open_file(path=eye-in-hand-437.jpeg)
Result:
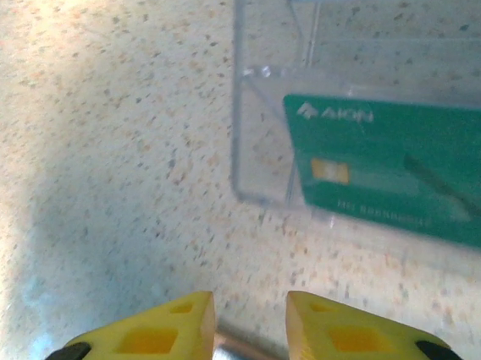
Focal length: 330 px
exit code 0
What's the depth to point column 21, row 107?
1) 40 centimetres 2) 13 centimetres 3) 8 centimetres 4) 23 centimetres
4
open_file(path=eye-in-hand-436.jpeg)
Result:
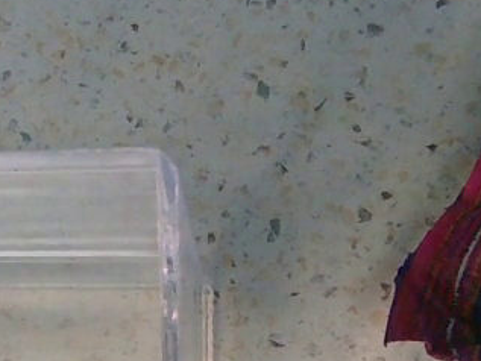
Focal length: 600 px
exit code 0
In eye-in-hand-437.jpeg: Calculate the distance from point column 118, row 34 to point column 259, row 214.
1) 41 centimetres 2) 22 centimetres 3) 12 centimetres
3
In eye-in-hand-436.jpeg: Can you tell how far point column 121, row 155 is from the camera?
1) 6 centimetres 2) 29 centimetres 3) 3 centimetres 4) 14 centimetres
4
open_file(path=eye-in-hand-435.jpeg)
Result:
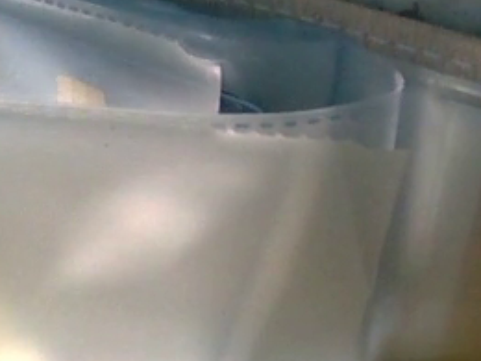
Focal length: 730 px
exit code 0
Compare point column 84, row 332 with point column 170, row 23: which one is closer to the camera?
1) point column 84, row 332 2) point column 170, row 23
2
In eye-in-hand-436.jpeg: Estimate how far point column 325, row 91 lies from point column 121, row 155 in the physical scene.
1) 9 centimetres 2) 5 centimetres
2
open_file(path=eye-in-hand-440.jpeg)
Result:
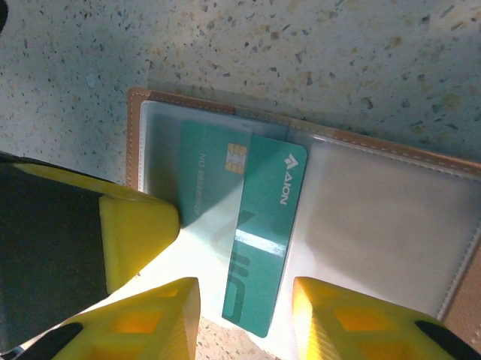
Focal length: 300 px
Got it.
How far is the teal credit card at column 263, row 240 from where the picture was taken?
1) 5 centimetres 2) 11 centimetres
2
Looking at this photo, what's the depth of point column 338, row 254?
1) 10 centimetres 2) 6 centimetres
1
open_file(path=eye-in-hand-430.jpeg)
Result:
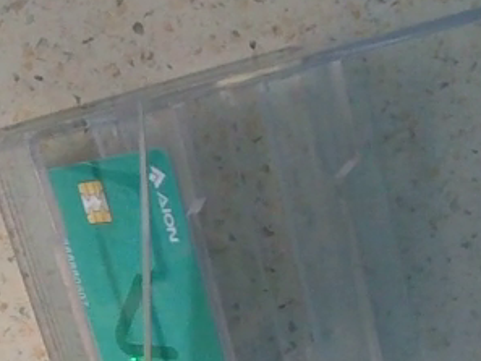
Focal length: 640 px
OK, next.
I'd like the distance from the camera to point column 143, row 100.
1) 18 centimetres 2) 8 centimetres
1
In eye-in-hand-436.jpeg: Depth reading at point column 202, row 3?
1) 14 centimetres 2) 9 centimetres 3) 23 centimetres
1
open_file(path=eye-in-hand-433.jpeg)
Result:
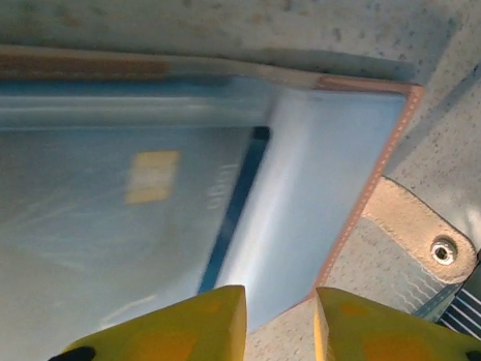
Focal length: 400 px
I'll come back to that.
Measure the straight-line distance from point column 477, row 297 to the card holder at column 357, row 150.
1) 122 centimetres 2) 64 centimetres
2
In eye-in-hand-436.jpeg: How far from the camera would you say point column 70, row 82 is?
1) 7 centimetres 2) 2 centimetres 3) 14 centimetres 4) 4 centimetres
3
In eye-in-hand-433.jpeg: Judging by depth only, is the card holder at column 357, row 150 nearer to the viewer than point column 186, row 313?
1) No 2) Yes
1
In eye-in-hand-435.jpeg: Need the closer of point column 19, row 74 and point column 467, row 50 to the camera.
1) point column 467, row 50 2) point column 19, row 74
1
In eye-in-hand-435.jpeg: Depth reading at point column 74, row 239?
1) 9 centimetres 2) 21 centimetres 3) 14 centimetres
1
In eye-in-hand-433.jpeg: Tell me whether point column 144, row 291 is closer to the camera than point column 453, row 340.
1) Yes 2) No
2
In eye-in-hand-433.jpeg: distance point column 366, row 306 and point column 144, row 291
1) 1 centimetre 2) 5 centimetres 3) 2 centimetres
2
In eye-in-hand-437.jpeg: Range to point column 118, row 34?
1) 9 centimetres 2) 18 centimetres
2
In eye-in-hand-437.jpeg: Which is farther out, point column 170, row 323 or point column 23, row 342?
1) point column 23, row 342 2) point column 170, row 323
1
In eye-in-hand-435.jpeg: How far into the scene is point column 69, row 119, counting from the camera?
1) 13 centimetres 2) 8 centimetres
2
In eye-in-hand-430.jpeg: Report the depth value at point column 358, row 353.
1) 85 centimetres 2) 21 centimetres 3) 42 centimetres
2
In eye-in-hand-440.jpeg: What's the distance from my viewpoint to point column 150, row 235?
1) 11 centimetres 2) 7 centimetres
1
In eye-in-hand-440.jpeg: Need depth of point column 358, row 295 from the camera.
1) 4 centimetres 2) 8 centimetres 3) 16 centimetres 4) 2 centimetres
2
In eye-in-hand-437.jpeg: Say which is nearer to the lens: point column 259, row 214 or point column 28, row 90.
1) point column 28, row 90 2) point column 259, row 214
2
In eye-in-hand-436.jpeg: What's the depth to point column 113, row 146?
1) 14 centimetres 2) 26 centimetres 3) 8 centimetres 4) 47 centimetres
1
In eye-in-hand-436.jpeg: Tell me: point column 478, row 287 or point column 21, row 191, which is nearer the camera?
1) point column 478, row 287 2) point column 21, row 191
1
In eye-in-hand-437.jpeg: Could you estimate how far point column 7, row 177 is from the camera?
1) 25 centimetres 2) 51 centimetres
1
